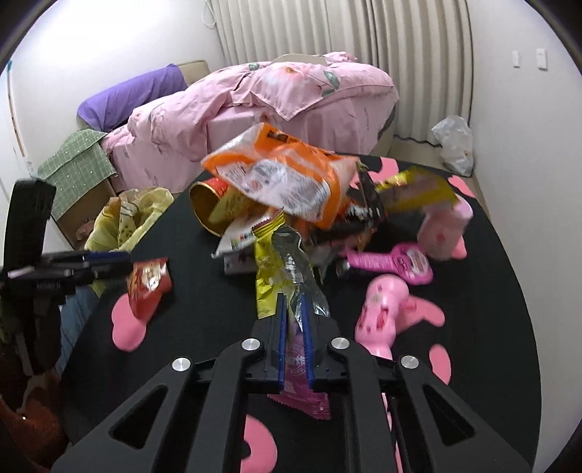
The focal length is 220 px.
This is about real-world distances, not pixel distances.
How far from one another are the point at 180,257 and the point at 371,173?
330mm

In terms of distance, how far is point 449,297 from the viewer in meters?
0.189

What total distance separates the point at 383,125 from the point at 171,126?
953 mm

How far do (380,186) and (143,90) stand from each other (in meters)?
2.298

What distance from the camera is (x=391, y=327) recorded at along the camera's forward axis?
0.147 m

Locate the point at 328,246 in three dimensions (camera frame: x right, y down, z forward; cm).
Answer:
(3.6, 0.1, 21.8)

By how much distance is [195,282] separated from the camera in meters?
0.222

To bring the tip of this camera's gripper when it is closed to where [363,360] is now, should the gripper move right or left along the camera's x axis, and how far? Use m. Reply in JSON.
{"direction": "right", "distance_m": 0.023}

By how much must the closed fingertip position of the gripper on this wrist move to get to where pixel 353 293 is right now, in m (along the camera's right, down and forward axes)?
(0.057, 0.009, 0.074)

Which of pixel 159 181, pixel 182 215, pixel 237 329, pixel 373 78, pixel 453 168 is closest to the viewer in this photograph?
pixel 237 329

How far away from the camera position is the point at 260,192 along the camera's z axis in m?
0.191

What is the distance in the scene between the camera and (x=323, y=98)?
44.9 centimetres

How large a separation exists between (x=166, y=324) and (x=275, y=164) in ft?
0.628

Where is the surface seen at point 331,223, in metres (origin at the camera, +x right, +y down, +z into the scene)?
(0.038, -0.020, 0.210)

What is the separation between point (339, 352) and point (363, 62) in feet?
7.459

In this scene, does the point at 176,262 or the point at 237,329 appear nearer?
the point at 237,329

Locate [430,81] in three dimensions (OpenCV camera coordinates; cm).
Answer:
(123.2, -145.0, 131.0)

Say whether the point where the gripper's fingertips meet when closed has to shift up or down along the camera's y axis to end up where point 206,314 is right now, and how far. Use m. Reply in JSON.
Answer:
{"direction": "down", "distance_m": 0.029}

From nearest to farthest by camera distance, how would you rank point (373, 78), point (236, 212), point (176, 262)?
point (236, 212) < point (176, 262) < point (373, 78)

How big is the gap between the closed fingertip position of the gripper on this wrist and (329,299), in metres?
0.081

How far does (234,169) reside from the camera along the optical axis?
19.3cm

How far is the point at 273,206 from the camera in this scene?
18.9cm

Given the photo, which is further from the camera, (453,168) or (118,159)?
(453,168)

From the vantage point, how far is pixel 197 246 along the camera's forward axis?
0.852ft

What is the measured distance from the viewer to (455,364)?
0.456 feet

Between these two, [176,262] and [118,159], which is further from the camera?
[118,159]

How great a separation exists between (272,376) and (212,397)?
22 mm
